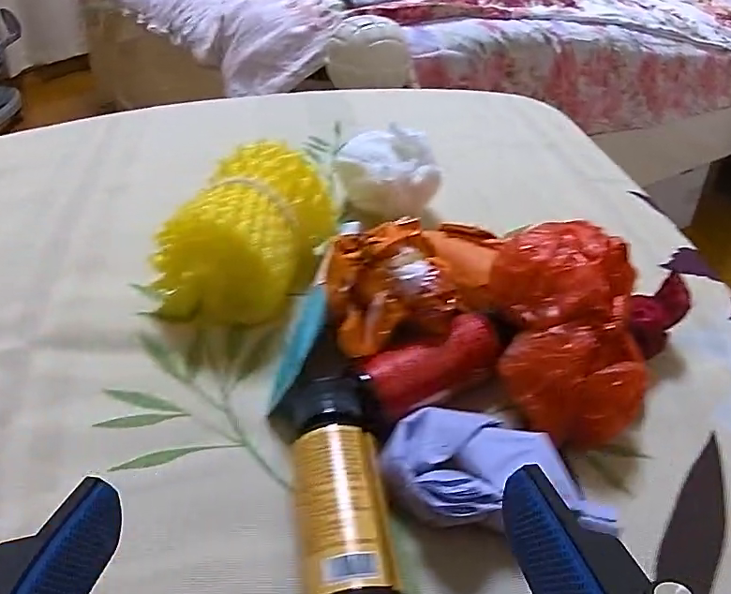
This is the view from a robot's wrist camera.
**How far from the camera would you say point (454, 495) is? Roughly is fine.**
14cm

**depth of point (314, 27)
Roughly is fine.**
63cm

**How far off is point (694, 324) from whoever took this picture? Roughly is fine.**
24cm

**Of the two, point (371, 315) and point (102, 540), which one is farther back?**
point (371, 315)

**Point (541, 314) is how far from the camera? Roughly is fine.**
17cm

